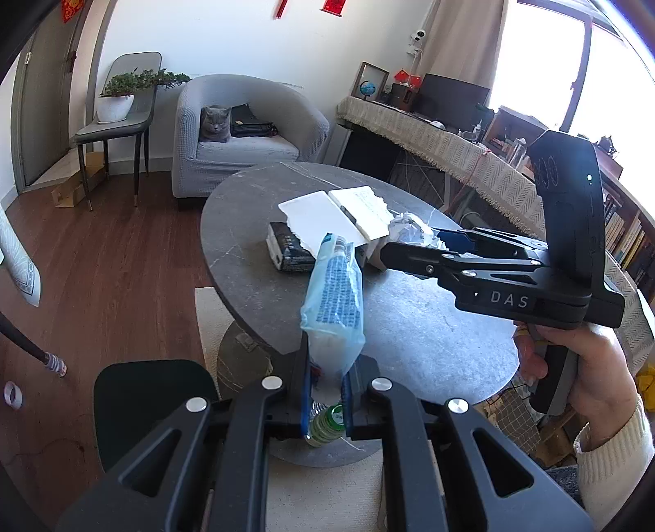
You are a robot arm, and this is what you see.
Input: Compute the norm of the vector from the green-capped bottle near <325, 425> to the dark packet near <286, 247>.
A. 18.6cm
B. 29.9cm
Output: B
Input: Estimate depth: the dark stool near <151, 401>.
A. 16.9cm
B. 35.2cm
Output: B
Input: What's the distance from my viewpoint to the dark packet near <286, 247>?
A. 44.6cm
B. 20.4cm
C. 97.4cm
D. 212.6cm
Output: B
